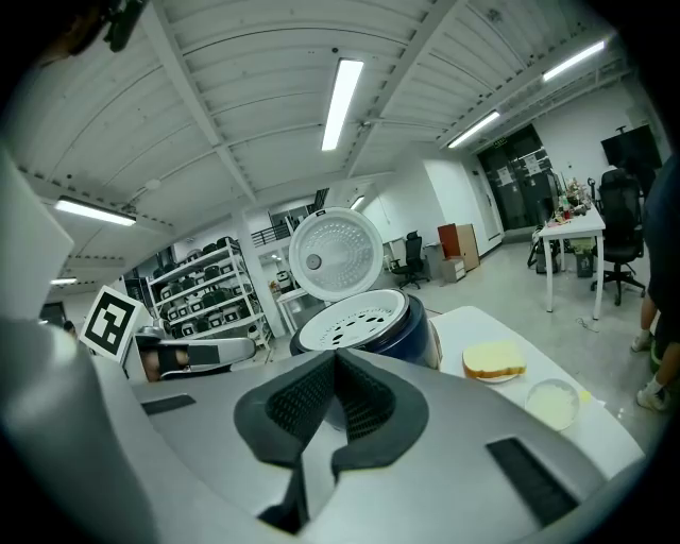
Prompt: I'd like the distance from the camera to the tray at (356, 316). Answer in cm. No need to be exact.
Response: 37

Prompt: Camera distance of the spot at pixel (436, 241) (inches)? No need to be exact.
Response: 118

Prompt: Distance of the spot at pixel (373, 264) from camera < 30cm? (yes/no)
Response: No

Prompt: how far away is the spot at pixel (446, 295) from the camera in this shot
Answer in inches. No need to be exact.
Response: 83

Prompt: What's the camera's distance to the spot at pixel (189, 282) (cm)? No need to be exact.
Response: 237

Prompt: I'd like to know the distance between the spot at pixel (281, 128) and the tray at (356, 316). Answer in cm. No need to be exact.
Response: 228

